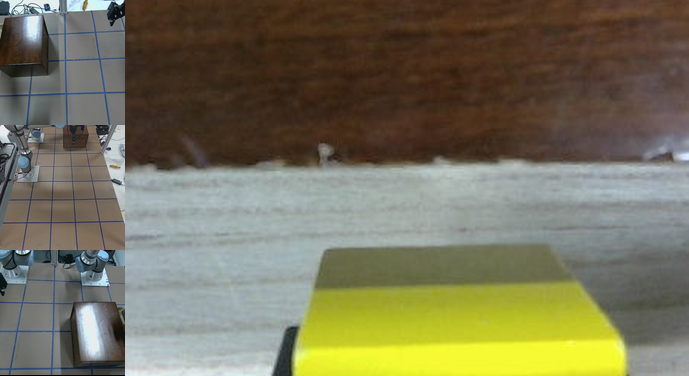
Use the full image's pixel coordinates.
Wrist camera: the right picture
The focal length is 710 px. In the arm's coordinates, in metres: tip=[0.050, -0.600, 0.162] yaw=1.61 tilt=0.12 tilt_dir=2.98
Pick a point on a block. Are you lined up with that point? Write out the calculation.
Block: at (456, 365)
Spot straight below the gripper: (438, 362)
Gap right in the image ≈ -0.001 m
Gap up in the image ≈ 0.016 m
Image right, in the arm's axes = (cos(yaw), sin(yaw)) = (cos(1.61), sin(1.61)) = (-0.039, 0.999)
Image up, in the arm's axes = (-sin(yaw), cos(yaw)) = (-0.999, -0.039)
Move = gap right × image right + gap up × image up = -0.001 × (-0.039, 0.999) + 0.016 × (-0.999, -0.039) = (-0.016, -0.002) m
Target = tip + move = (0.050, -0.600) + (-0.016, -0.002) = (0.034, -0.602) m
Distance to move = √((-0.016)² + (-0.002)²) = 0.016 m
Lined up (within 0.02 m)? 0.016 < 0.02, so yes
